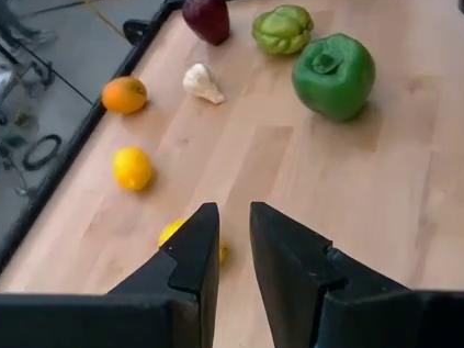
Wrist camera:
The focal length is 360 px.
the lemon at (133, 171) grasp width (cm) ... 4.9
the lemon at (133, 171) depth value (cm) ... 45.1
